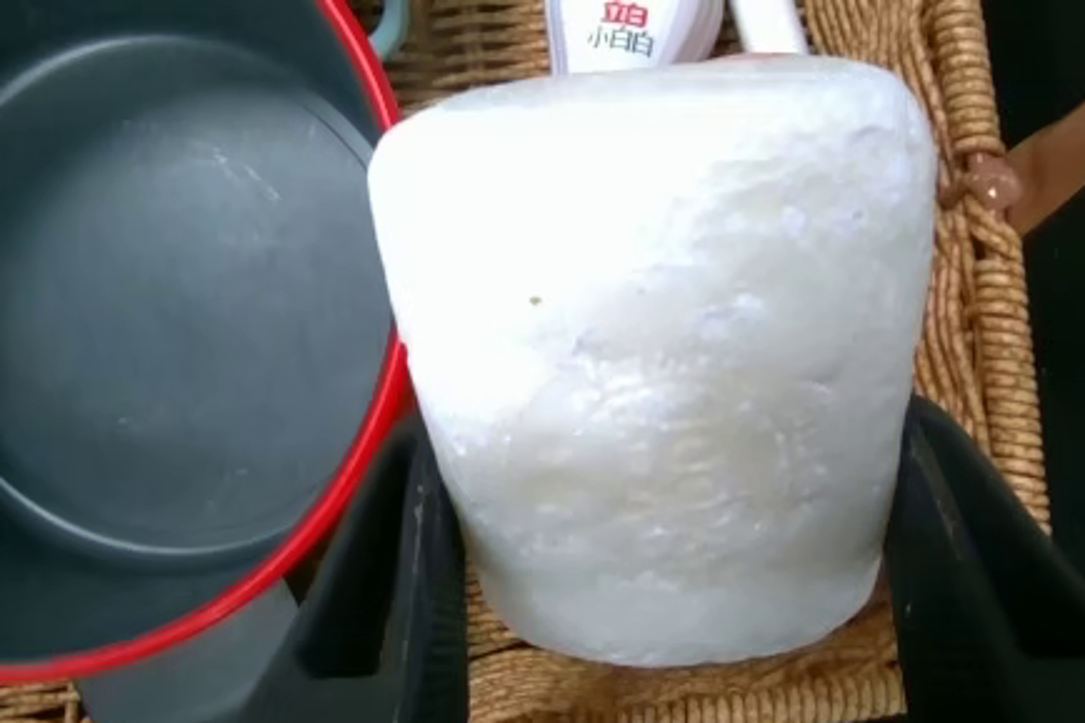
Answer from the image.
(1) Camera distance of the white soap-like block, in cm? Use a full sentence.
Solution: The photo places the white soap-like block at a depth of 8.2 cm.
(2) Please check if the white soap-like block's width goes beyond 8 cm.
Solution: No.
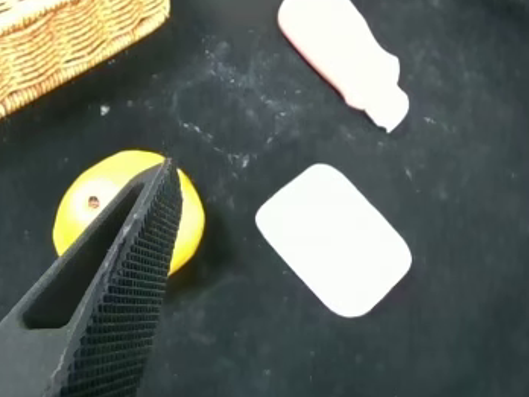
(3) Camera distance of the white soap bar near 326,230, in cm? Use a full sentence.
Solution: The photo places the white soap bar near 326,230 at a depth of 29.2 cm.
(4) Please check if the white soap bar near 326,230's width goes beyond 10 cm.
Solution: No.
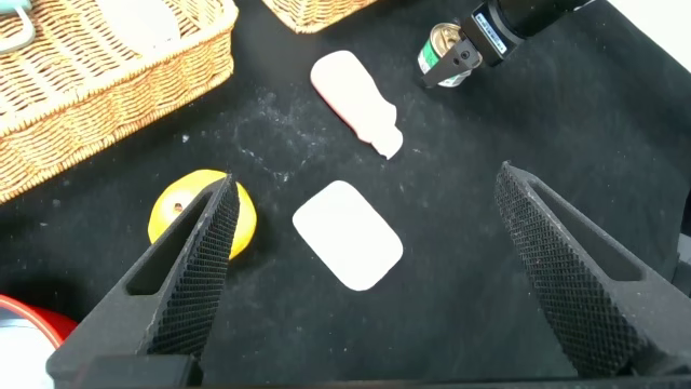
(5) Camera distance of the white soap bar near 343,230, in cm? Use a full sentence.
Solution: The photo places the white soap bar near 343,230 at a depth of 29.1 cm.
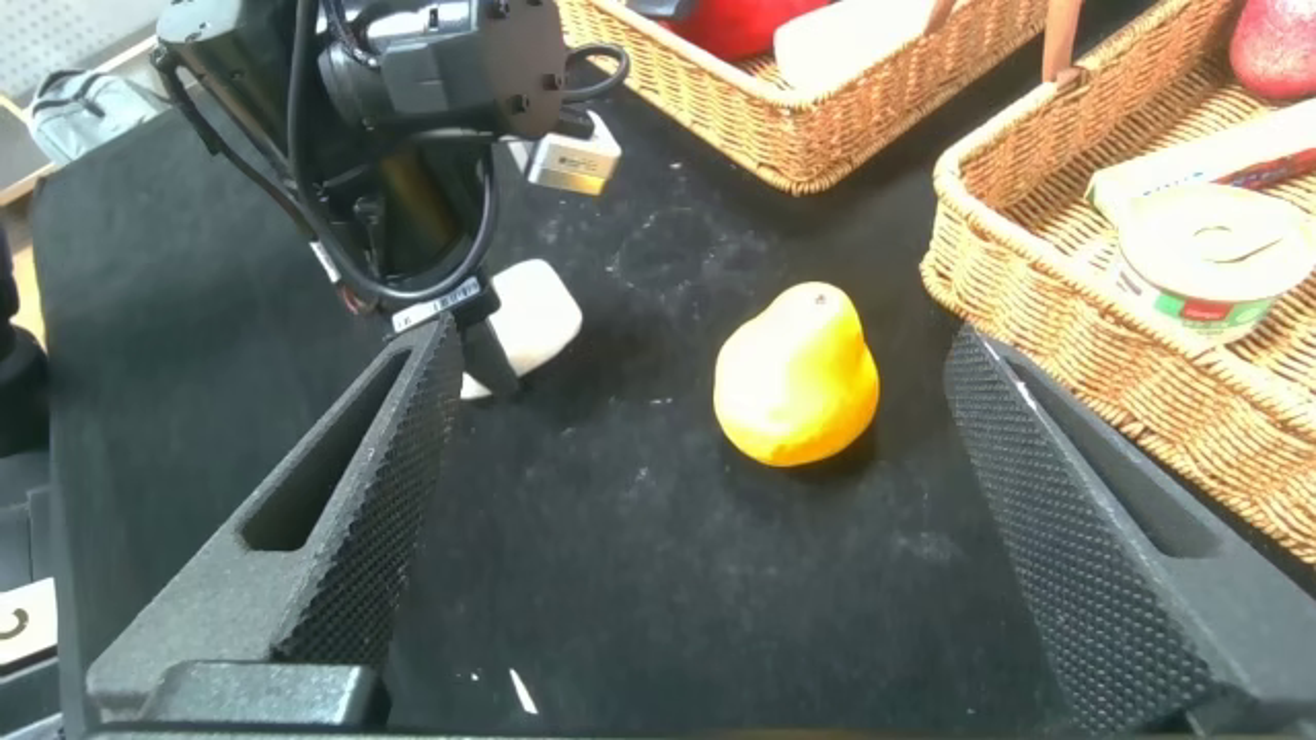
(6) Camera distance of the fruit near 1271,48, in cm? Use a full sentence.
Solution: The photo places the fruit near 1271,48 at a depth of 33.2 cm.
